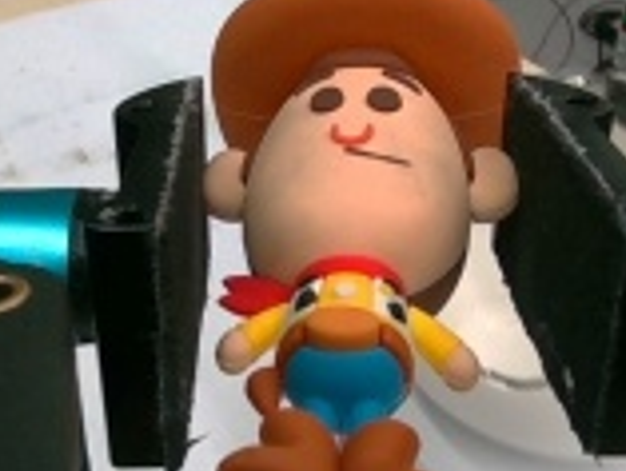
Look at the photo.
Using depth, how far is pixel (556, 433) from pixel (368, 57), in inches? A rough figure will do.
7

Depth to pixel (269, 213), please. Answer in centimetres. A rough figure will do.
10

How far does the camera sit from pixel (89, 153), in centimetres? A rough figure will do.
46

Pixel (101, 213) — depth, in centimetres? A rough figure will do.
8

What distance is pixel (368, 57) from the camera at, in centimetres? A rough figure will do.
12

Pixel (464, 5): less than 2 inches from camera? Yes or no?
No

